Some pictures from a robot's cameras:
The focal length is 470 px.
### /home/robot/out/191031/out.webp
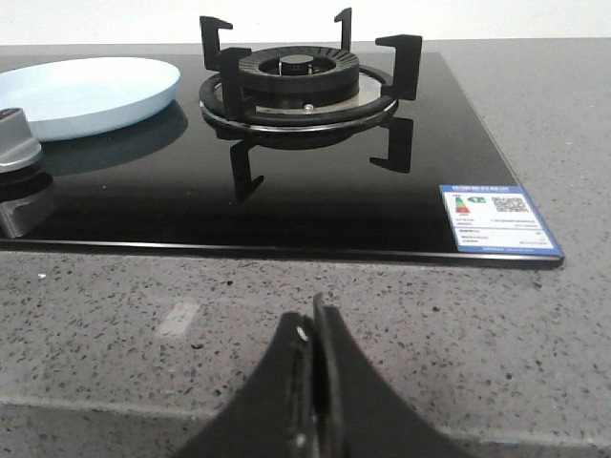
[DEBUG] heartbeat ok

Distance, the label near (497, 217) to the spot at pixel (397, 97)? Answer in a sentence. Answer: Measured in 3D, the distance from the label near (497, 217) to the spot at pixel (397, 97) is 17.4 cm.
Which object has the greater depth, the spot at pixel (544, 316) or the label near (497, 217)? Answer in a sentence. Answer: Of the two, the spot at pixel (544, 316) and the label near (497, 217), the farther is the label near (497, 217).
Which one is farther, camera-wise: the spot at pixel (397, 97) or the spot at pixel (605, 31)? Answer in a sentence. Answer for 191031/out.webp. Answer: Of the spot at pixel (397, 97) and the spot at pixel (605, 31), the more remote from the camera is the spot at pixel (605, 31).
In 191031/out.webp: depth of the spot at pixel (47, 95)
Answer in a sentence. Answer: Measured from the camera, the spot at pixel (47, 95) is 44.2 cm away.
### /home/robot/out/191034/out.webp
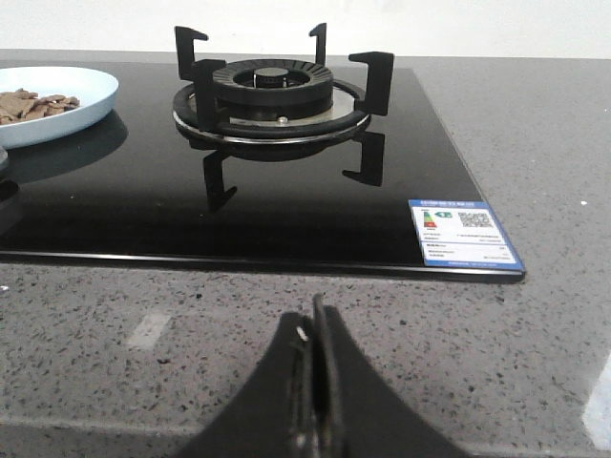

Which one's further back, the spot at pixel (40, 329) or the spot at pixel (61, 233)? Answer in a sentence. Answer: Between the spot at pixel (40, 329) and the spot at pixel (61, 233), the one lying at greater depth is the spot at pixel (61, 233).
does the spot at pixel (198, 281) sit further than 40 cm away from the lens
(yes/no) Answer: no
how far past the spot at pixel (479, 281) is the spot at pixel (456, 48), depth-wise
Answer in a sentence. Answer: Behind the spot at pixel (479, 281), at a greater camera distance, sits the spot at pixel (456, 48), by 44.3 cm.
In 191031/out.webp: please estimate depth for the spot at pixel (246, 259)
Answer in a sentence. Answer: The spot at pixel (246, 259) is at a depth of 23.1 cm.
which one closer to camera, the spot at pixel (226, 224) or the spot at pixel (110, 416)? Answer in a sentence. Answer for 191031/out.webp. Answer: Of the spot at pixel (226, 224) and the spot at pixel (110, 416), the camera is closer to the spot at pixel (110, 416).
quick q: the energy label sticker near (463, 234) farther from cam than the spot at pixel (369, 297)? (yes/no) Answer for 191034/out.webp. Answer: yes
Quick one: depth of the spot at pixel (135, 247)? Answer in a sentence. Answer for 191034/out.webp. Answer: The spot at pixel (135, 247) sits 24.0 cm from the camera.
